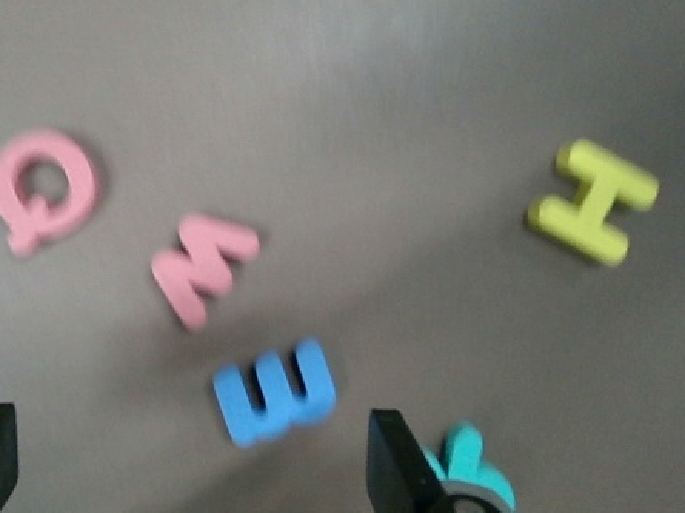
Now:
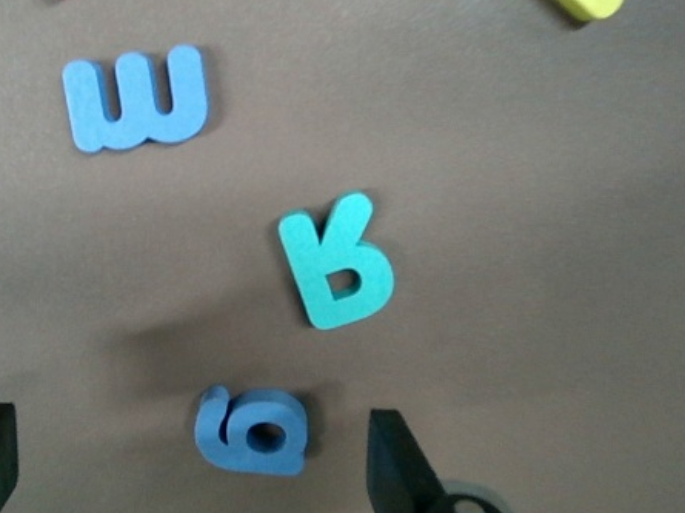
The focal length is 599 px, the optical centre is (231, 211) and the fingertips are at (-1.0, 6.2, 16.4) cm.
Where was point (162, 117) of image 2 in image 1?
[300, 404]
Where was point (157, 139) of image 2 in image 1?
[299, 423]
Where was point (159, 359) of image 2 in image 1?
out of view
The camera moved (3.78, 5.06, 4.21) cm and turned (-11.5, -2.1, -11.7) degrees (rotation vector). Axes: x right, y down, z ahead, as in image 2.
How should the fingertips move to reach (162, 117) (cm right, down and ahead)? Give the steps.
In image 1: (300, 404)
Lens distortion: small
Without the rotation = (300, 404) rotated by (11.5, 2.1, 11.7) degrees = (292, 291)
Parallax in y = 291 - 117 = 174 px
Pixels from centre = 291 - 211 = 80 px
Depth = (focal length · move down - pixels from centre · move ahead) / parallax = (599 · 5.06 - 80 · 4.21) / 174 = (3030.94 - 336.8) / 174 = 2694.14 / 174 = 15.5 cm
Right of the camera = (x - centre x) · depth / focal length = (162 - 231) · 15.5 / 599 = -1.8 cm
Down from the camera = (y - centre y) · depth / focal length = (117 - 211) · 15.5 / 599 = -2.4 cm
Offset = (right, down, depth) - fingertips = (-1.8, -2.4, 15.5) - (-1.0, 6.2, 16.4) = (-0.8, -8.6, -0.9) cm
Would the fingertips close on that exact spot? no
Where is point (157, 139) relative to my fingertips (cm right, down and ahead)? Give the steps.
In image 1: (299, 423)
Lens distortion: small
Without the rotation = (299, 423) rotated by (11.5, 2.1, 11.7) degrees = (287, 307)
Parallax in y = 307 - 139 = 168 px
Pixels from centre = 307 - 211 = 96 px
Depth = (focal length · move down - pixels from centre · move ahead) / parallax = (599 · 5.06 - 96 · 4.21) / 168 = (3030.94 - 404.16) / 168 = 2626.78 / 168 = 15.6 cm
Right of the camera = (x - centre x) · depth / focal length = (157 - 231) · 15.6 / 599 = -1.9 cm
Down from the camera = (y - centre y) · depth / focal length = (139 - 211) · 15.6 / 599 = -1.9 cm
Offset = (right, down, depth) - fingertips = (-1.9, -1.9, 15.6) - (-1.0, 6.2, 16.4) = (-0.9, -8.1, -0.8) cm
Would the fingertips close on that exact spot? no
